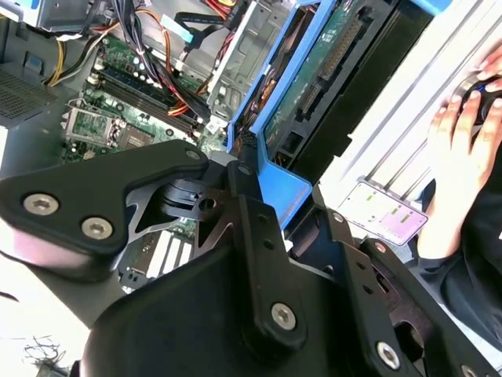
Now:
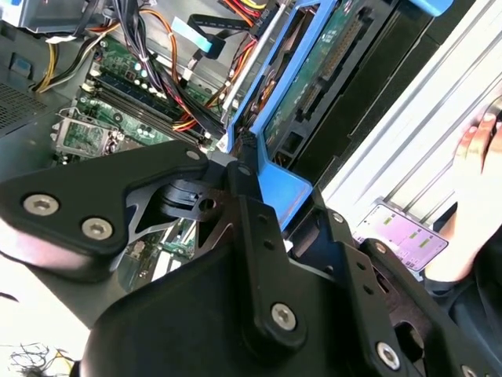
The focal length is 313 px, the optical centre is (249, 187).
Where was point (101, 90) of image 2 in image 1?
[104, 82]
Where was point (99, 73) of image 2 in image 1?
[102, 67]
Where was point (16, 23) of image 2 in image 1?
[34, 24]
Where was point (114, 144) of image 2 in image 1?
[117, 131]
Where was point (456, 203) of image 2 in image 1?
[433, 180]
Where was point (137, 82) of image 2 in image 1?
[136, 74]
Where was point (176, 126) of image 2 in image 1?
[170, 111]
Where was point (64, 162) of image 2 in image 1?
[73, 149]
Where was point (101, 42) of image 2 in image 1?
[103, 40]
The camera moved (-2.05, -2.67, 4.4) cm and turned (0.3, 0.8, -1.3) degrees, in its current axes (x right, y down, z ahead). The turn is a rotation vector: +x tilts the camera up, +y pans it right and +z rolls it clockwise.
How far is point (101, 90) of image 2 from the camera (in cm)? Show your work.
Same point in image 1: (104, 82)
Lens distortion: small
With the camera's turn undone = (104, 82) rotated by (-0.3, -0.8, 1.3) degrees = (101, 80)
Disparity in y = 80 − 90 = -10 px
Pixels from centre = 80 − 187 = -107 px
Depth = (focal length × move down − pixels from centre × move ahead) / disparity = (313 × (-2.67) − (-107) × 4.4) / (-10) = (-835.71 − (-470.8)) / (-10) = -364.91 / (-10) = 36.5 cm
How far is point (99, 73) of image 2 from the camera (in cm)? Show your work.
Same point in image 1: (102, 67)
Lens distortion: small
With the camera's turn undone = (102, 67) rotated by (-0.3, -0.8, 1.3) degrees = (100, 65)
Disparity in y = 65 − 73 = -8 px, too small to triangulate
Depth ≈ 34.8 cm
